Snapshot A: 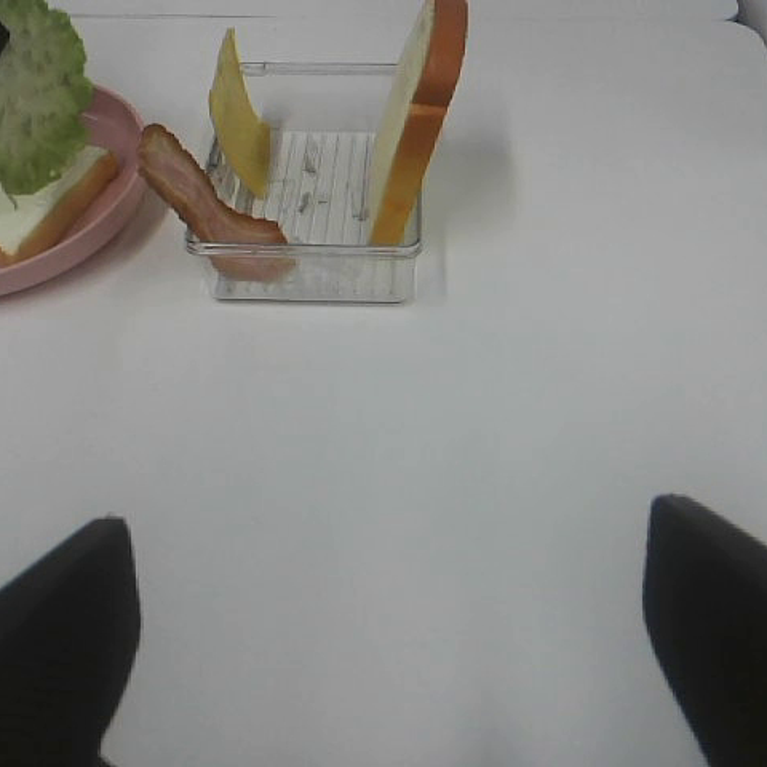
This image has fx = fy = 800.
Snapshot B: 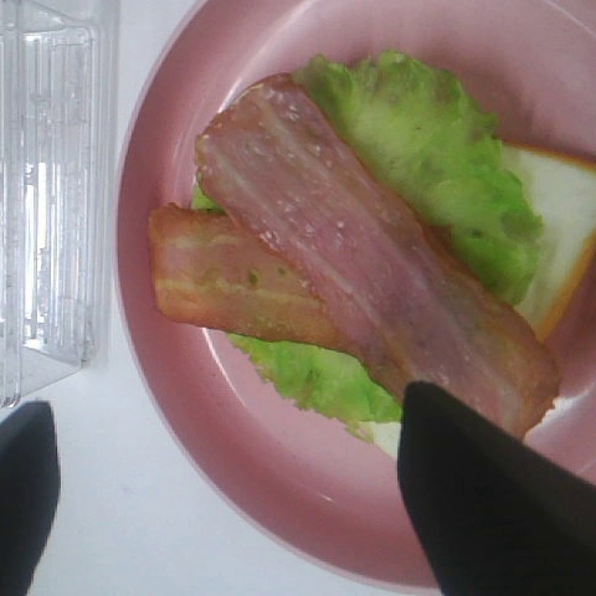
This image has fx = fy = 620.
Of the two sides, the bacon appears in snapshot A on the left.
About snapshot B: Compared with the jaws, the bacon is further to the right in the image.
